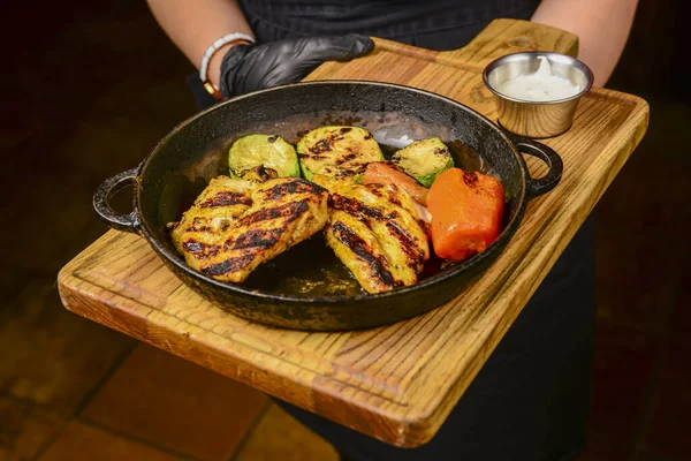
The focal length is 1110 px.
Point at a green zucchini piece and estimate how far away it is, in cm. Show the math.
Position in the image: (338, 152)
Edges: (297, 155), (380, 150)
Span in pixels = √((380 − 297)² + (155 − 150)²) = 83 px
Real span ≈ 5.3 cm
Distance = focal length × real span ÷ span in pixels = 1110 × 5.3 ÷ 83 = 70.9 cm
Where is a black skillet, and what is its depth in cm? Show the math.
Position in the image: (311, 261)
Edges: (100, 216), (560, 178)
Span in pixels = √((560 − 100)² + (216 − 178)²) = 462 px
Real span ≈ 27.7 cm
Distance = focal length × real span ÷ span in pixels = 1110 × 27.7 ÷ 462 = 66.6 cm
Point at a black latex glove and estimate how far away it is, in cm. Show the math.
Position in the image: (285, 61)
Edges: (221, 76), (373, 42)
Span in pixels = √((373 − 221)² + (76 − 42)²) = 156 px
Real span ≈ 11.7 cm
Distance = focal length × real span ÷ span in pixels = 1110 × 11.7 ÷ 156 = 83.2 cm
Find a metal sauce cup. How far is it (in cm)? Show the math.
Position in the image: (536, 110)
Edges: (490, 90), (584, 93)
Span in pixels = √((584 − 490)² + (93 − 90)²) = 94 px
Real span ≈ 6.3 cm
Distance = focal length × real span ÷ span in pixels = 1110 × 6.3 ÷ 94 = 74.4 cm
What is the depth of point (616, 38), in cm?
88.2
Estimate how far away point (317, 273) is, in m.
0.635
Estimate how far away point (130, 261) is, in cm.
65.3
